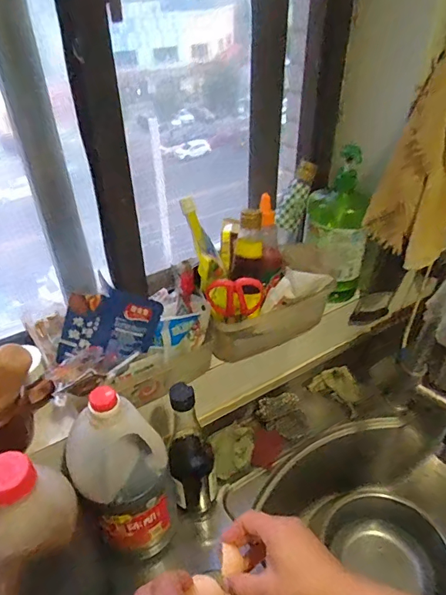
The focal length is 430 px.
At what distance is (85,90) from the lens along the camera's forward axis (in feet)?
1.73

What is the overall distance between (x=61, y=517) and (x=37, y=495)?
43 mm

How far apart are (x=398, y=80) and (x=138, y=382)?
587 mm

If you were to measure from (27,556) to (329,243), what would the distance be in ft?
2.02

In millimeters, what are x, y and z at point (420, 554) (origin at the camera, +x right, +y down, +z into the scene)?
(359, 469, 767)

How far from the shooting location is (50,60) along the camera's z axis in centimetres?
52.4

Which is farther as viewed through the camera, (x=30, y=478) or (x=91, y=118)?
(x=91, y=118)

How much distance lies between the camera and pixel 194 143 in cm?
79.5

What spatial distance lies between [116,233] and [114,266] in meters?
0.05

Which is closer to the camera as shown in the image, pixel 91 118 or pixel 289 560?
pixel 289 560

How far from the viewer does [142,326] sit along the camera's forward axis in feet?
1.82

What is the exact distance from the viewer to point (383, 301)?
2.964ft

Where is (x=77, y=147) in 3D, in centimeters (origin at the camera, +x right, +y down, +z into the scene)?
(-19.3, -19.7, 58.3)

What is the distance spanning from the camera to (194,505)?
642 millimetres

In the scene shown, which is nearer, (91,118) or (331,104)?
(91,118)

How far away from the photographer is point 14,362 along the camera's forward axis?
475 mm

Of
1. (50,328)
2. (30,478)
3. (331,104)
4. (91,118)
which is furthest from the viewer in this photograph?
(331,104)

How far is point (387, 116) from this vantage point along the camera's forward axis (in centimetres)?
68.9

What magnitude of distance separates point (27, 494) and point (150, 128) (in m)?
0.62

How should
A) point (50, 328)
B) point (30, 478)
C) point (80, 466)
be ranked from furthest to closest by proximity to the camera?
point (50, 328) → point (80, 466) → point (30, 478)

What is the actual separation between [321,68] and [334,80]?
0.097ft

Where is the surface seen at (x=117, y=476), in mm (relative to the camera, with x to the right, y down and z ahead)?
(-126, 213, 503)

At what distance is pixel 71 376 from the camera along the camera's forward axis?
1.778 feet
